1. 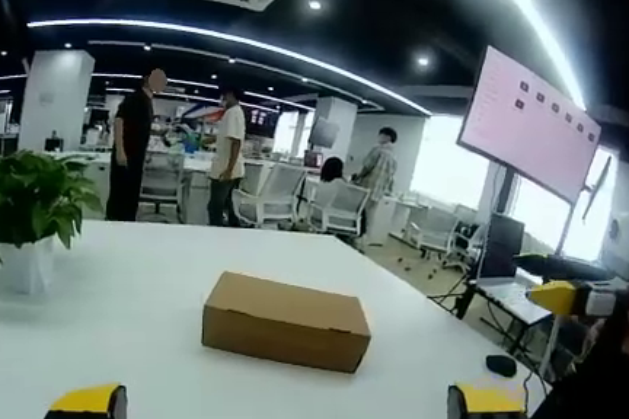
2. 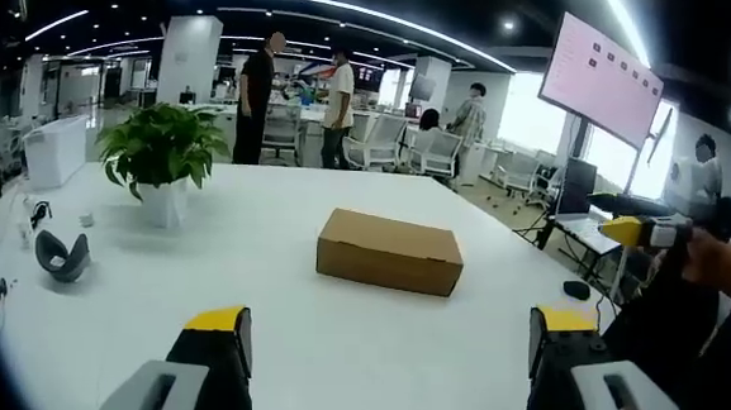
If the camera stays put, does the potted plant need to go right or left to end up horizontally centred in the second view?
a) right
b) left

a

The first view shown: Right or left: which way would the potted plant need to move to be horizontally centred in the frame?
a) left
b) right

b

